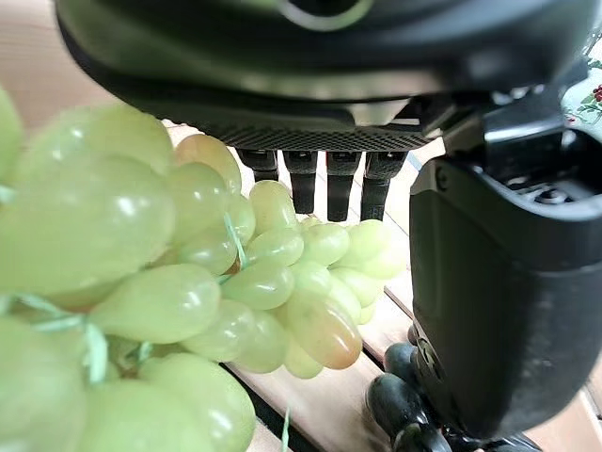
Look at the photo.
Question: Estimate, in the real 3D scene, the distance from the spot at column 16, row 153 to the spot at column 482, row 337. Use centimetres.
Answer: about 11.9cm

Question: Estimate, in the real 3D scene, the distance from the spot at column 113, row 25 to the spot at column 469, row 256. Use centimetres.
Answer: about 7.6cm

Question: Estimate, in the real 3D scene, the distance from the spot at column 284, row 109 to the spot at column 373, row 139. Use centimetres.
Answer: about 2.9cm

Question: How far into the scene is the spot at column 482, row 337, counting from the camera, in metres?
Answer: about 0.067m

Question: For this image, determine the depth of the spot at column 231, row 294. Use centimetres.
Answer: about 9.1cm

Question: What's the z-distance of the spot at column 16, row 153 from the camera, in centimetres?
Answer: about 6.8cm

